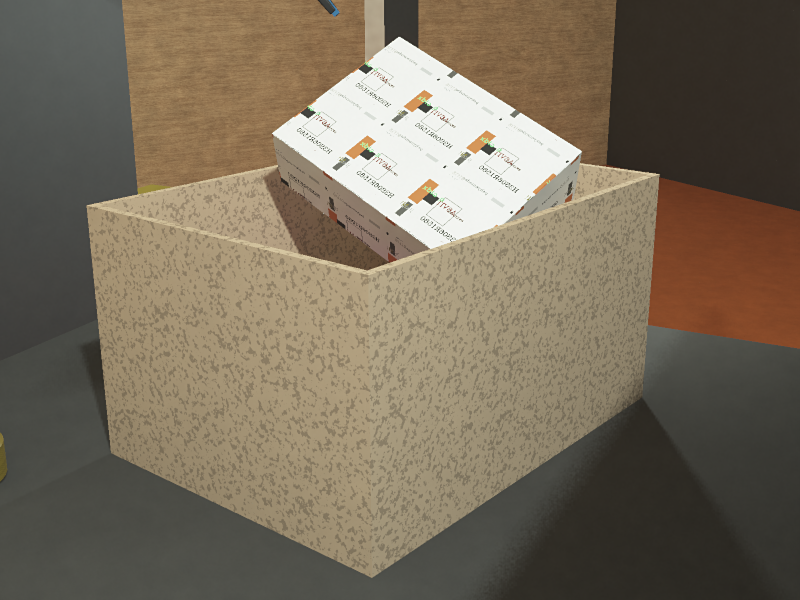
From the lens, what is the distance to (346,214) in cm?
89.2

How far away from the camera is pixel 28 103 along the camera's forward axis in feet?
4.355

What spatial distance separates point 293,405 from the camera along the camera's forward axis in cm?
74.0

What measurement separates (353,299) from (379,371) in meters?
0.052

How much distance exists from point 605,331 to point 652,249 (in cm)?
9.9

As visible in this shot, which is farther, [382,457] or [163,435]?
[163,435]

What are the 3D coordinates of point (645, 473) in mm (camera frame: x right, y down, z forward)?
(204, 144, 876)

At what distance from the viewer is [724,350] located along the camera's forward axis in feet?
3.747

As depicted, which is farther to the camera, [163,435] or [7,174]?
[7,174]

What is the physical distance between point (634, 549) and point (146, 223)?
436 mm

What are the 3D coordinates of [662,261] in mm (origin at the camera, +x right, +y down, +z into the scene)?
(935, -137, 3750)

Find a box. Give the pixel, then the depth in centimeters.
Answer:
(420, 156), 87.5 centimeters

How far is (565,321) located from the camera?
0.873 metres

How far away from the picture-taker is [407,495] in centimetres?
74.5

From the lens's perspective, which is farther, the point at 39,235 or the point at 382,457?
the point at 39,235

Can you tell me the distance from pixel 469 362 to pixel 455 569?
0.148m

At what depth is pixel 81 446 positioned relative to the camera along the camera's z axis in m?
0.925

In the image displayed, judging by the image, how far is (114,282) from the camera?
2.772 ft
